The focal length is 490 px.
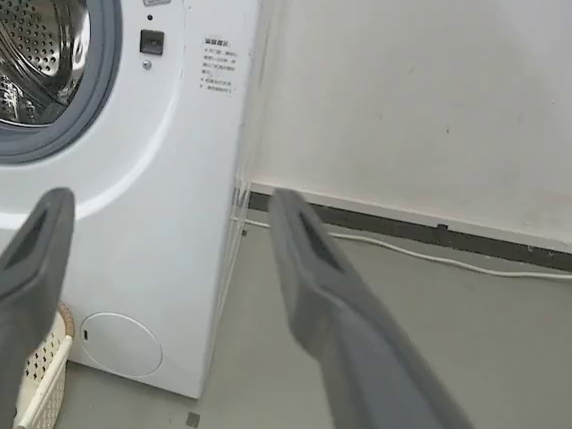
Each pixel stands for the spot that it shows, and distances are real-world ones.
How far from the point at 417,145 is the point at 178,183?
2.108ft

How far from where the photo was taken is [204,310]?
562 mm

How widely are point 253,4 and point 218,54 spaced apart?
50 mm

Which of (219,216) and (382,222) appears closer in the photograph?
(219,216)

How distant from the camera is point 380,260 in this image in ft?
3.423

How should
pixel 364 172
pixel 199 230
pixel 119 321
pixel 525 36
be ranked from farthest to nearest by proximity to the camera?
pixel 364 172 > pixel 525 36 > pixel 119 321 > pixel 199 230

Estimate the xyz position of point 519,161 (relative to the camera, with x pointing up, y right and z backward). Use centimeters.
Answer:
(10.2, 41.4, -101.5)

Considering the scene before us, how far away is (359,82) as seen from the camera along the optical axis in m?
0.948

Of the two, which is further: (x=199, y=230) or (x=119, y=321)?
(x=119, y=321)

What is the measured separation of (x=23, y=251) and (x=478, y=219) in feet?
3.552

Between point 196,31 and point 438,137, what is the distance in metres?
0.691

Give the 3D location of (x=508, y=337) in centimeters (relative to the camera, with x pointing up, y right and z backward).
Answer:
(-19.9, 35.3, -93.1)

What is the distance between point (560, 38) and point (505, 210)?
325mm

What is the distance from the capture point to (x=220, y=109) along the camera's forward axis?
0.436 metres

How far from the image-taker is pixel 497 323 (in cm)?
95.6

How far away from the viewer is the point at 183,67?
41.8cm

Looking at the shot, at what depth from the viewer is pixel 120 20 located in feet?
1.382

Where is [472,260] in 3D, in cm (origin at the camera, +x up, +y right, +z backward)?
(-8.7, 35.5, -109.5)

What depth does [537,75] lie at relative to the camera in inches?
36.76

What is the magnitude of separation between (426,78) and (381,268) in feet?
1.186

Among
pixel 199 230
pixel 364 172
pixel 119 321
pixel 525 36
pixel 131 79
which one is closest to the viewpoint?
pixel 131 79

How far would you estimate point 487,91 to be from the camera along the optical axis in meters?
0.951

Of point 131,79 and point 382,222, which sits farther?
point 382,222
